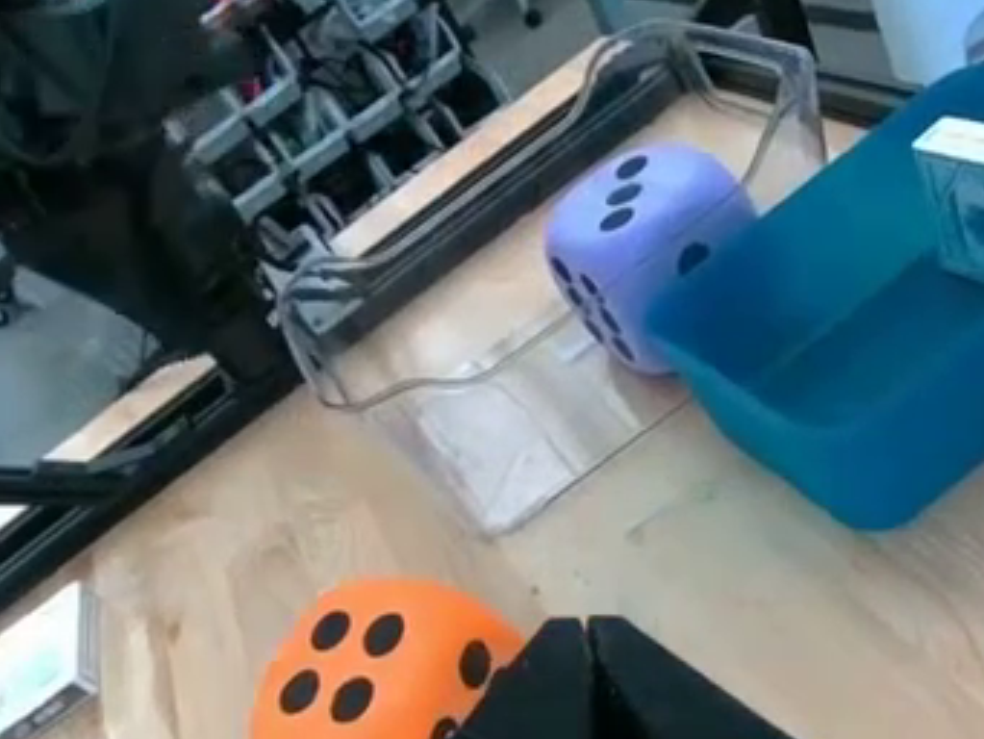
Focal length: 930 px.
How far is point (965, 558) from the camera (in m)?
0.32
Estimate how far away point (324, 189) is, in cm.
218.1
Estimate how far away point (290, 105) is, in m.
2.08
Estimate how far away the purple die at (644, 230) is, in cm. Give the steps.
Actual size ≈ 9.4 cm
Endpoints: (588, 330), (691, 149)
Apparent size = √((691 − 588)² + (330 − 149)²) = 208 px
Depth = focal length × actual size ÷ apparent size = 930 × 9.4 ÷ 208 = 42.0 cm
